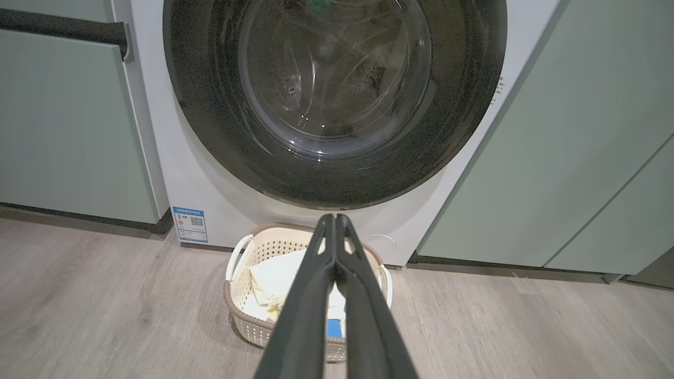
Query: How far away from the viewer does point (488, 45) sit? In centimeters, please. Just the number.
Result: 33.9
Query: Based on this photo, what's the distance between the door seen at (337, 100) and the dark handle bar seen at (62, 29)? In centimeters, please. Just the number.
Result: 42.6
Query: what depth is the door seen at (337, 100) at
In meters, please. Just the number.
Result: 0.445
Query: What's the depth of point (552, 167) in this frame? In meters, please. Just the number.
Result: 0.513
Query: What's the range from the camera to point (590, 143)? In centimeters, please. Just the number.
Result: 48.2
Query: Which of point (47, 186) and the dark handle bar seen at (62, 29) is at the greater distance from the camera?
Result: point (47, 186)
